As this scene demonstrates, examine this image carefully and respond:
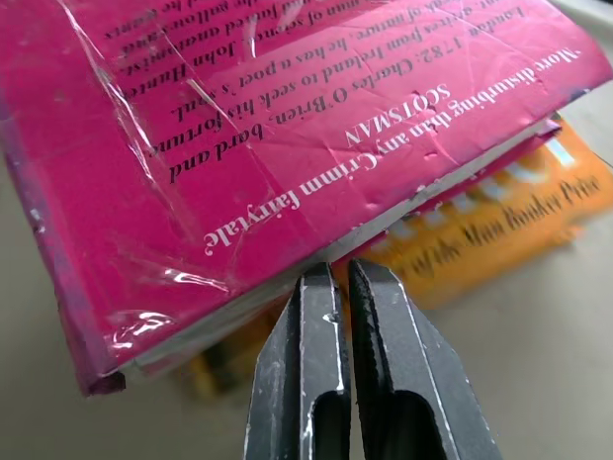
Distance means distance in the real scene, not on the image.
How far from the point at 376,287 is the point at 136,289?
0.051 metres

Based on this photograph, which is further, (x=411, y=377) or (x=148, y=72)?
(x=148, y=72)

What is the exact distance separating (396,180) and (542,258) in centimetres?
8.0

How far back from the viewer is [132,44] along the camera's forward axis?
0.107 m

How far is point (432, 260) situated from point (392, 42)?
70 mm

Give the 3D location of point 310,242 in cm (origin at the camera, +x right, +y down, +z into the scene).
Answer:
(0.1, 0.3, 8.8)

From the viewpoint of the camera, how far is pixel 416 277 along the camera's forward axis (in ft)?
0.425

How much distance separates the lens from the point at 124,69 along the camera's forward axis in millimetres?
104

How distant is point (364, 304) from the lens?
0.079 m

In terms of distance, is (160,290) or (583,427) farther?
(583,427)

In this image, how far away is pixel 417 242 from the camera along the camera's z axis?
134 mm

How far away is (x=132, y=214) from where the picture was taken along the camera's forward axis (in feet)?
0.294

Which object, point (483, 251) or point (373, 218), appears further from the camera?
point (483, 251)

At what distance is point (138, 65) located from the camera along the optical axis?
0.104 m

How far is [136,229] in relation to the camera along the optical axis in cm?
8.8

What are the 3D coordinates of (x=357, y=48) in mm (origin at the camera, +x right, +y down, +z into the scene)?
(14, -50, 108)

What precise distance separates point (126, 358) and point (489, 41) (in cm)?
12.4

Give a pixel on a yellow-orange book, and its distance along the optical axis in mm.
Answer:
(504, 221), 140 mm
